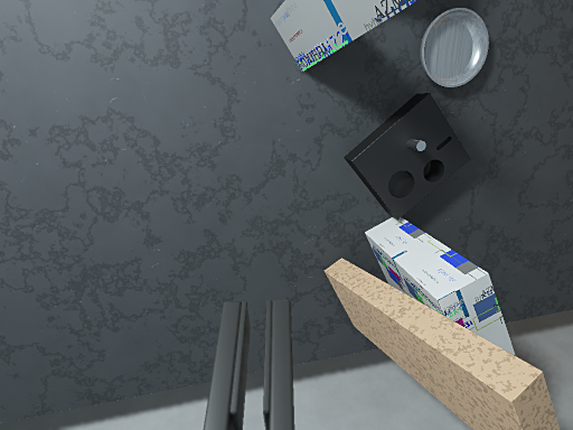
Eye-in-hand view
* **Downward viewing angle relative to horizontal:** 70 deg
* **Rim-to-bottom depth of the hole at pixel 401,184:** 1.1cm
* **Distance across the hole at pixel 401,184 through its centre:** 3.4cm
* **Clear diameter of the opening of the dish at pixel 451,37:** 7.7cm
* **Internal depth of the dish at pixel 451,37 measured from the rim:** 1.2cm
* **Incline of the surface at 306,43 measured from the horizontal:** 74 deg
